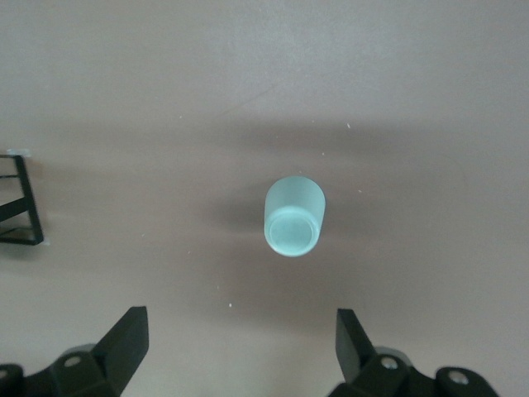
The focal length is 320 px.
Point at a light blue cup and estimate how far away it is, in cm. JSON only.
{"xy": [294, 204], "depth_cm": 32.5}
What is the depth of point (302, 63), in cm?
34.8
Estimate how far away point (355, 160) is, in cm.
37.7
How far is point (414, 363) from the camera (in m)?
0.467
